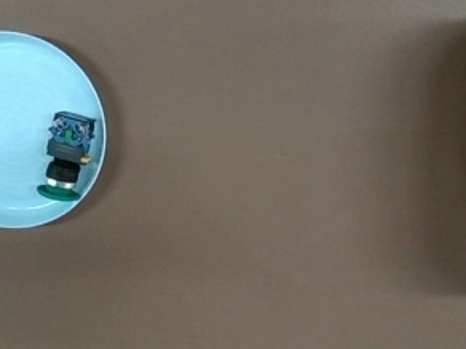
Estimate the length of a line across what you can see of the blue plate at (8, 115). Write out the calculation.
Actual size ≈ 18.4 cm
Edges: (8, 32), (8, 227)
Size in pixels = 227 - 32 = 195 px
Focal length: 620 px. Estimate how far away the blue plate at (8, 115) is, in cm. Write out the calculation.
Distance = focal length * actual size / size in pixels = 620 * 18.4 / 195 = 58.5 cm
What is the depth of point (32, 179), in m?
0.595
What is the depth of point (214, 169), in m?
0.582
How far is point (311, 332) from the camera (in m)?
0.600
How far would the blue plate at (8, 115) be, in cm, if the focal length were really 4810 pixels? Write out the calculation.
Distance = focal length * actual size / size in pixels = 4810 * 18.4 / 195 = 453.9 cm
